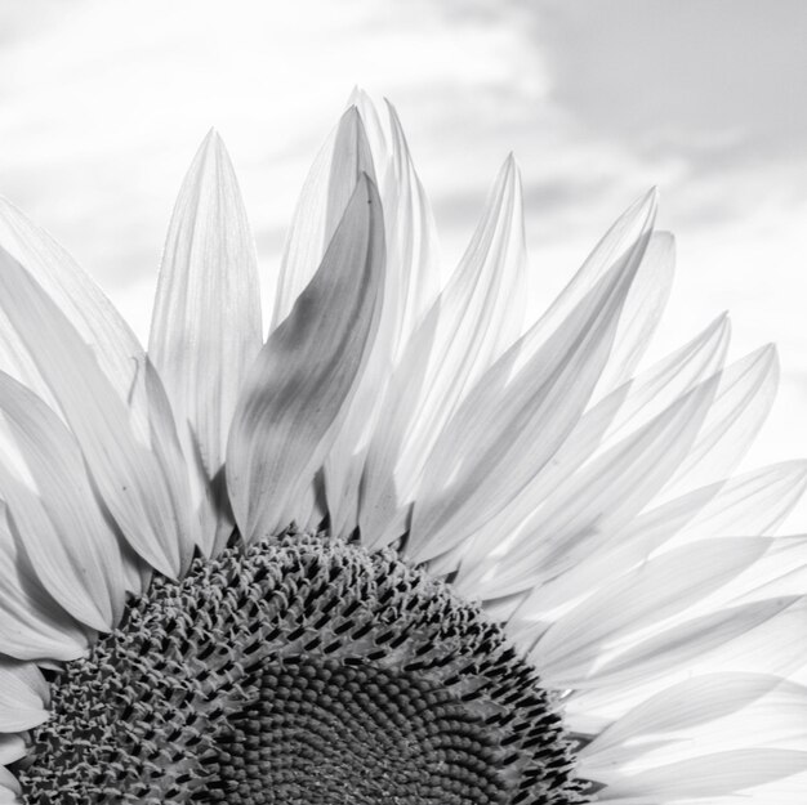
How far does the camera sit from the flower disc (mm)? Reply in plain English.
Roughly 419 mm.
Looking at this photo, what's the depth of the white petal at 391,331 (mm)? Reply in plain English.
453 mm.
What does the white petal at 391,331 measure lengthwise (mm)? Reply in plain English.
Around 81 mm long.
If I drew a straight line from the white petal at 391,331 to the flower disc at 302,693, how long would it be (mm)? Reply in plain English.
That's roughly 75 mm.
